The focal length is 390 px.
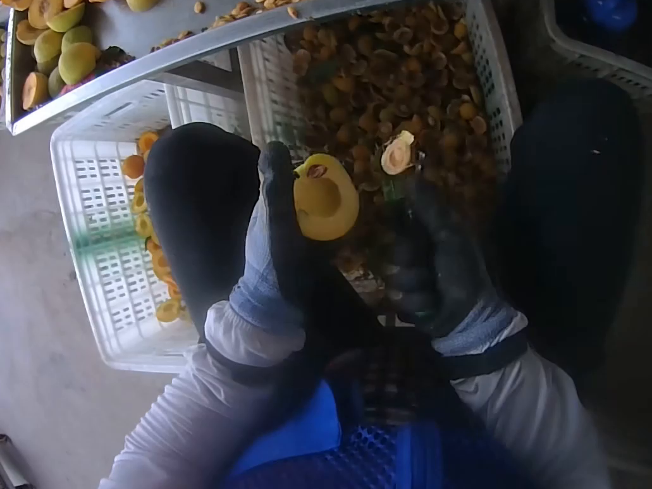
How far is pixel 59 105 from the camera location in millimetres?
407

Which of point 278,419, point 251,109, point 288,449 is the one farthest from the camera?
point 251,109

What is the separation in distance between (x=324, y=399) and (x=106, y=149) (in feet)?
2.687

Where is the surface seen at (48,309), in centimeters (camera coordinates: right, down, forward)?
(-100.2, 25.6, 114.8)

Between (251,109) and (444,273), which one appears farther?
(251,109)

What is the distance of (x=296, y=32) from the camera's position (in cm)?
65.6

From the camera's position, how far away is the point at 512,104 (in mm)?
428

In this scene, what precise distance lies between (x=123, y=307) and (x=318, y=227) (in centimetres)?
67.9

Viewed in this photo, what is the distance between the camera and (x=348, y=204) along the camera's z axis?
1.004 feet

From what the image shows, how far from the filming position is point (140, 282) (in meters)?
0.859

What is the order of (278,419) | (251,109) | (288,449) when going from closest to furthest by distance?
(288,449) < (278,419) < (251,109)

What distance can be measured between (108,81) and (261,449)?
1.403ft

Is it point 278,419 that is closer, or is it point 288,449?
point 288,449

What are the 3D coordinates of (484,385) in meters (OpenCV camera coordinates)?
(0.131, 0.112, 0.280)

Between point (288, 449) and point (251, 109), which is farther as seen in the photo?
point (251, 109)

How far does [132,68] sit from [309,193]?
0.263 metres

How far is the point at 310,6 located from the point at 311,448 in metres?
0.360

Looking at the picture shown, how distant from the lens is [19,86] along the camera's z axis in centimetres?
44.6

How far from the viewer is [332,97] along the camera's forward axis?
668 mm

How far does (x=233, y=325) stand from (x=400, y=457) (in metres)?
0.155

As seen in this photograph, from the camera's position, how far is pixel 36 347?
1.228 metres

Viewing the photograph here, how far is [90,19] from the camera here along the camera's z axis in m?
0.430

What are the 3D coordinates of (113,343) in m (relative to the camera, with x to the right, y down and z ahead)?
(-0.459, 0.226, 0.743)
